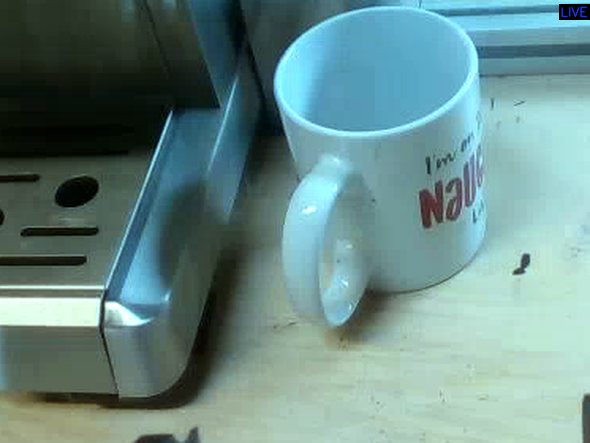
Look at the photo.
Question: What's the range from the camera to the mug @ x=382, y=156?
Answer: Approximately 14.4 inches.

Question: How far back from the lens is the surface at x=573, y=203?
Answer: Approximately 17.5 inches.

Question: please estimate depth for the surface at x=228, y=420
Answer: Approximately 15.6 inches.

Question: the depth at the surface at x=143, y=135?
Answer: Approximately 17.4 inches.

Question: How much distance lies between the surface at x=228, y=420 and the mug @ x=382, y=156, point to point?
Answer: Approximately 5.0 inches.

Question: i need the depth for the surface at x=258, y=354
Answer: Approximately 16.4 inches.

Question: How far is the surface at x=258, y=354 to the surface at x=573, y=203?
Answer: Approximately 6.4 inches.

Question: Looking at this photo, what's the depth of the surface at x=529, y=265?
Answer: Approximately 16.7 inches.

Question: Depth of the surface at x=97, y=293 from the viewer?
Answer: Approximately 15.0 inches.

